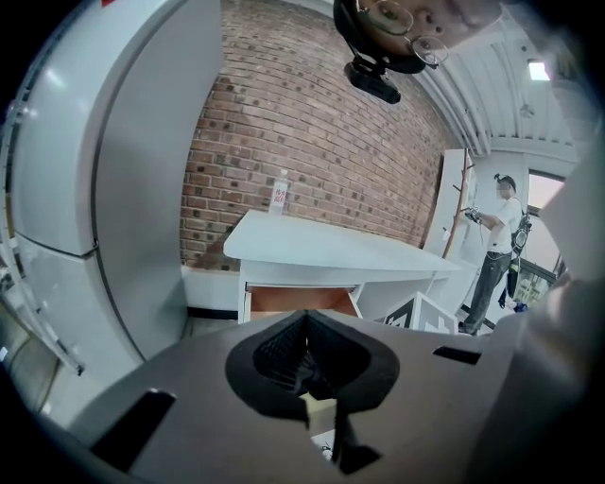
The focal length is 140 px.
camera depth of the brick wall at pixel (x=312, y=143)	71 centimetres
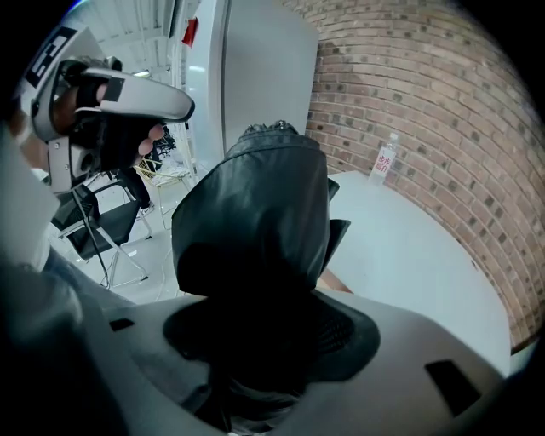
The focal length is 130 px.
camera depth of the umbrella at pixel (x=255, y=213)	7 centimetres
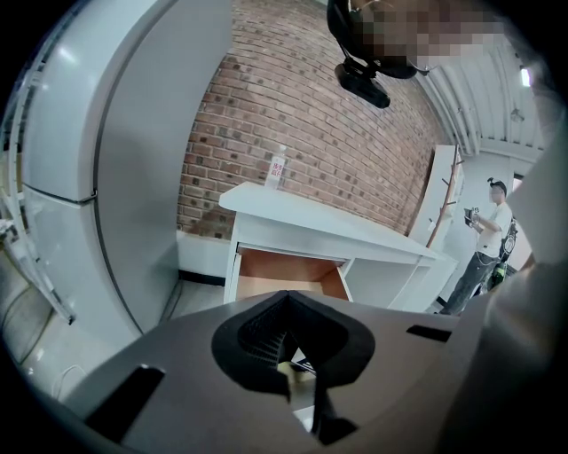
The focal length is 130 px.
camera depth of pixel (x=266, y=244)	27 centimetres
